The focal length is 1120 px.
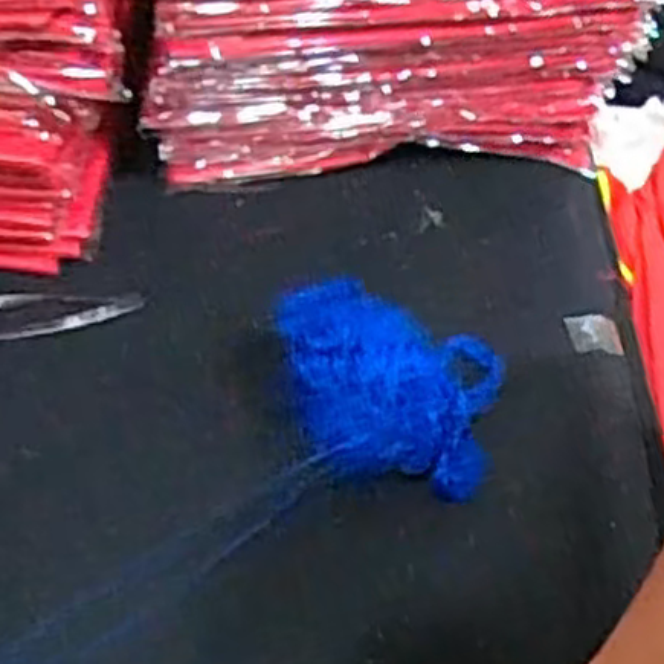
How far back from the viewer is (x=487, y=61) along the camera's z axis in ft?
2.154

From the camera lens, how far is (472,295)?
0.659 metres

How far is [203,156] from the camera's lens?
0.710 metres

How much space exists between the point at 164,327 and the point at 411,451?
0.167 m

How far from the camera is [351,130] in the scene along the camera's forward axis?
0.696 m

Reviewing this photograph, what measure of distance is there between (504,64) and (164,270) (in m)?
0.239

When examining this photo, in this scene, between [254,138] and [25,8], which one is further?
[254,138]

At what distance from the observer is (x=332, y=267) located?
0.665 metres

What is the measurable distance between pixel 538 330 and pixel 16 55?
0.324 metres

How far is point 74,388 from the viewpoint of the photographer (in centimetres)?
63.7

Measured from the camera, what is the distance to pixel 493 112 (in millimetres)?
688

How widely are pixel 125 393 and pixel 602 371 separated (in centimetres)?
26.5

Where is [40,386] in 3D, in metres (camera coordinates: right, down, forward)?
(-0.158, 0.028, 0.639)

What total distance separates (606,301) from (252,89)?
0.250 metres

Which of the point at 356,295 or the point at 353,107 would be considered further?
the point at 353,107

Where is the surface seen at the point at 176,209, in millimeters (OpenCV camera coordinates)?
(-97, -78, 719)

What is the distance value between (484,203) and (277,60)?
159mm

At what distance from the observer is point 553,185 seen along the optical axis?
715 mm

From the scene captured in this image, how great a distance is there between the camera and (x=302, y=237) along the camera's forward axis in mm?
685

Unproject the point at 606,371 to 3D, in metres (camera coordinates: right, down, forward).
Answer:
(0.158, 0.023, 0.635)

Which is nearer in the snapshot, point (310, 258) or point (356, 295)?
point (356, 295)
